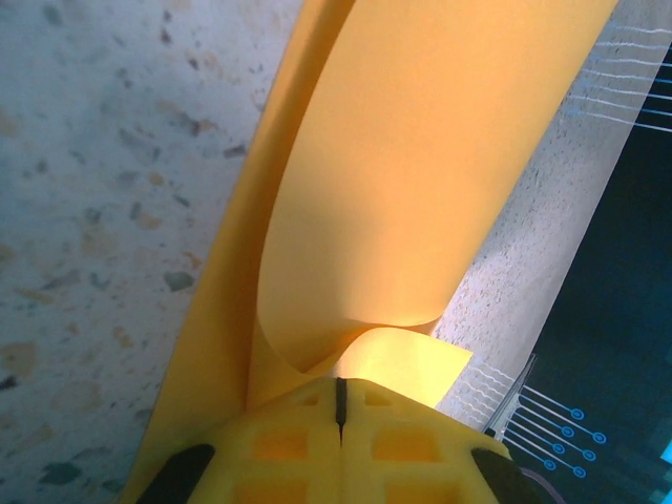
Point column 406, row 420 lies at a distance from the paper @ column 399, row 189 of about 4.4 centimeters.
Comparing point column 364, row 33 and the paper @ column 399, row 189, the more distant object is the paper @ column 399, row 189.
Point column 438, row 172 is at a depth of 9.5 centimeters.
